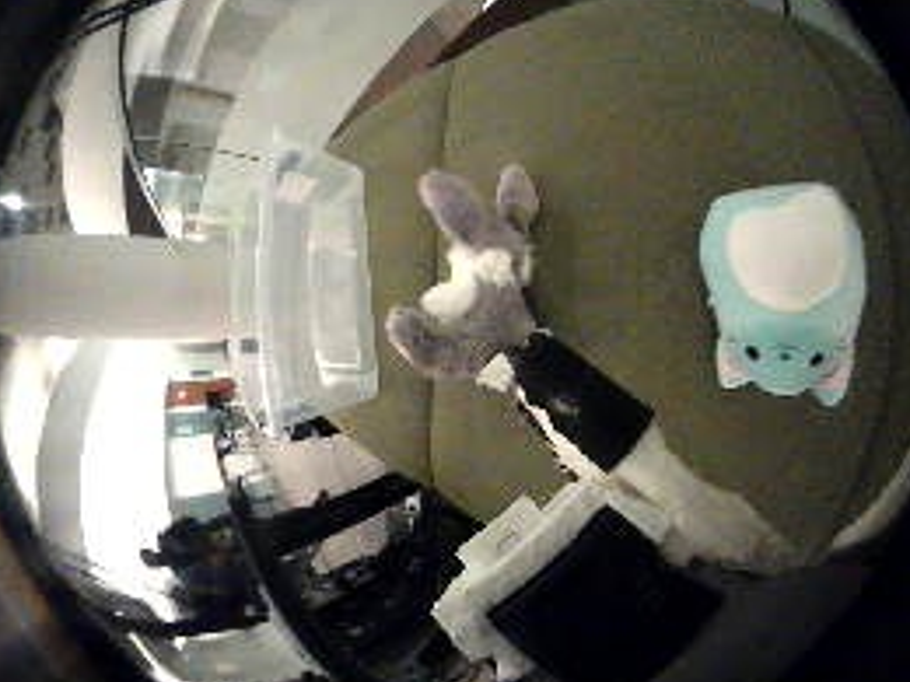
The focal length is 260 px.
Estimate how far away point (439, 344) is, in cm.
20.3
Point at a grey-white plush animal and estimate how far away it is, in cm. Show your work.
Position in the image: (474, 316)
Opposite edges: (458, 376), (464, 181)
Size in the image = sqrt((464 - 458)^2 + (376 - 181)^2) = 195 px
Actual size ≈ 16.1 cm
Depth = focal length * actual size / size in the image = 260 * 16.1 / 195 = 21.5 cm
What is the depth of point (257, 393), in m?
0.445
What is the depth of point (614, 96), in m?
0.198
